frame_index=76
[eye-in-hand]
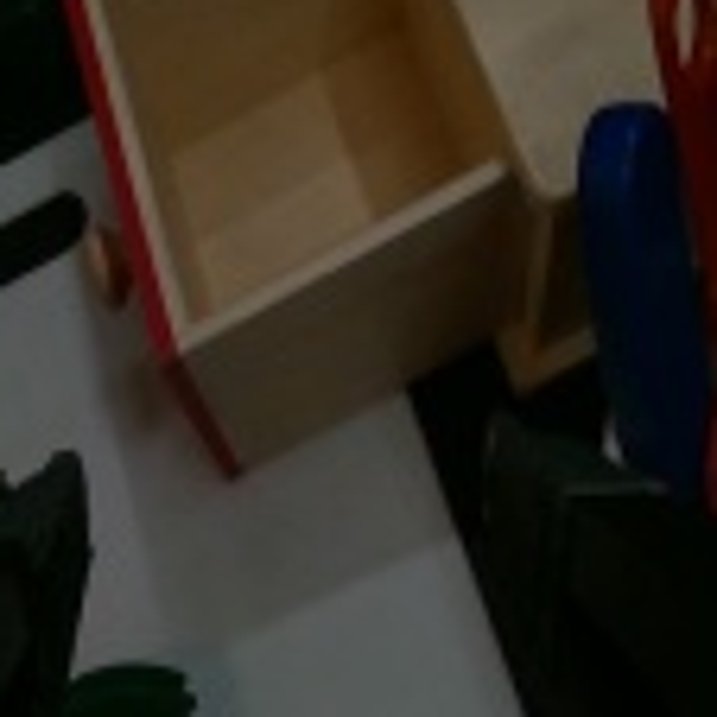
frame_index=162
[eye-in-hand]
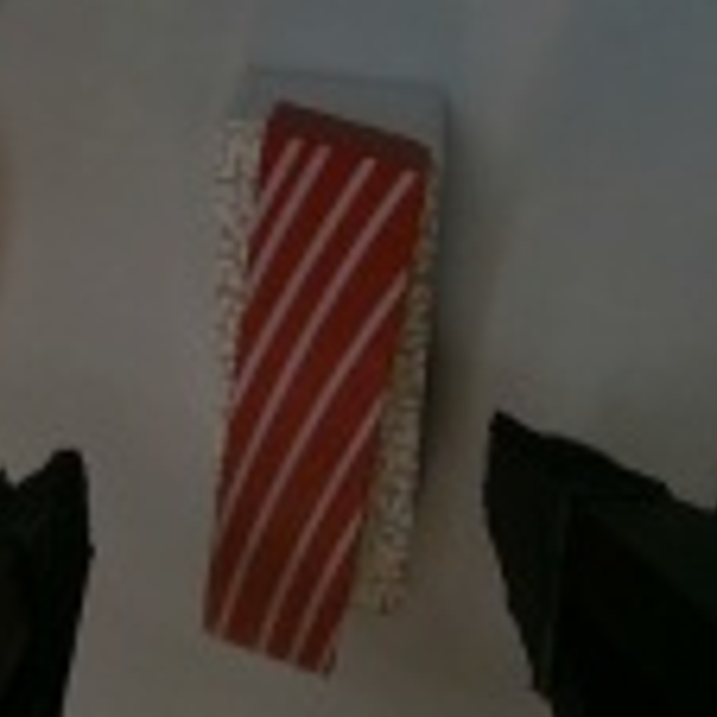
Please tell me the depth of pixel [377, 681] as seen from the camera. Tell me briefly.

0.242 meters from the camera.

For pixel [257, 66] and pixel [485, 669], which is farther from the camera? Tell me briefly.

It's pixel [485, 669].

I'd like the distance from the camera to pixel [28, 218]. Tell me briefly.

0.208 meters from the camera.

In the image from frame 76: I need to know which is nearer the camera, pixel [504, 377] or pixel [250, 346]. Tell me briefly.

That's pixel [250, 346].

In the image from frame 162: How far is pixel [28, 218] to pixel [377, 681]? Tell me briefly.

Straight line: 0.116 meters.

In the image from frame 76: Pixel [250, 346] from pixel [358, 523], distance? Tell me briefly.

roughly 0.089 meters

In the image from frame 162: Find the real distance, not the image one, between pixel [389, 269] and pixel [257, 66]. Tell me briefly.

Around 0.043 meters, point to point.

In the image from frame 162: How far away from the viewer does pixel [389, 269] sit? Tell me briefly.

Maybe 0.175 meters.

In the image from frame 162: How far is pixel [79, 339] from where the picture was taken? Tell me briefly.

That's 0.217 meters.

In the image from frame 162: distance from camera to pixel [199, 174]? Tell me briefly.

0.201 meters from the camera.

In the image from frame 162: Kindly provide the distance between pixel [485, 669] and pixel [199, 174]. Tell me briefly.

Roughly 0.109 meters in a straight line.

